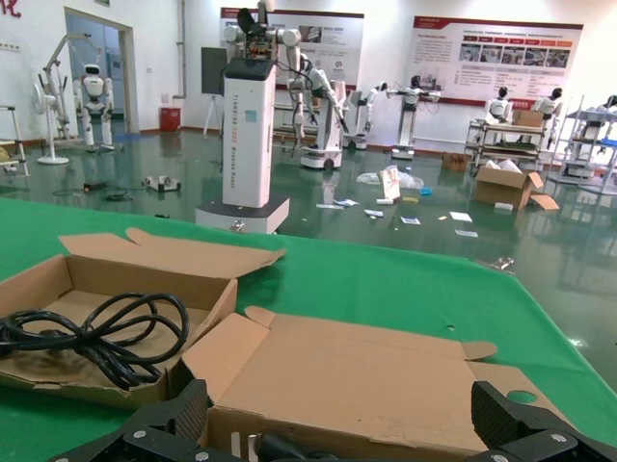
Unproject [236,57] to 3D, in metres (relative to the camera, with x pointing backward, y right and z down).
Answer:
(-2.543, -0.500, -1.193)

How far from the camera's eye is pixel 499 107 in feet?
19.789

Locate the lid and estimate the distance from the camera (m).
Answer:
[366,376], 0.369 m

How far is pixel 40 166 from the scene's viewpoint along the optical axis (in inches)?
179.26

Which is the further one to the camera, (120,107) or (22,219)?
(120,107)

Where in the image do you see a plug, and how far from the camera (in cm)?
(275, 449), 25.9 cm

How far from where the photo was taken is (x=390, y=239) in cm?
310.4

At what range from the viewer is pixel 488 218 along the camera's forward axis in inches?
154.41

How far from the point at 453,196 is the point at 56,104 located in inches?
209.59

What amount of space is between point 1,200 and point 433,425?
3.335ft

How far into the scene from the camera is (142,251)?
0.624 meters

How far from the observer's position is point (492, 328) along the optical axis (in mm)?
522

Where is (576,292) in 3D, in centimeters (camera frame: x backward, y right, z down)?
(-246.1, 175.5, 38.9)

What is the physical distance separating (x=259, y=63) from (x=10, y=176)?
3.383m

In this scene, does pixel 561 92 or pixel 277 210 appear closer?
pixel 277 210

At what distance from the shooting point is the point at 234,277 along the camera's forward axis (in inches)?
19.46

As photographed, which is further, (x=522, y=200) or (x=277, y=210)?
(x=522, y=200)

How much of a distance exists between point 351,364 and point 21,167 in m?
5.147

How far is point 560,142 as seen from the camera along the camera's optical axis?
5.946m
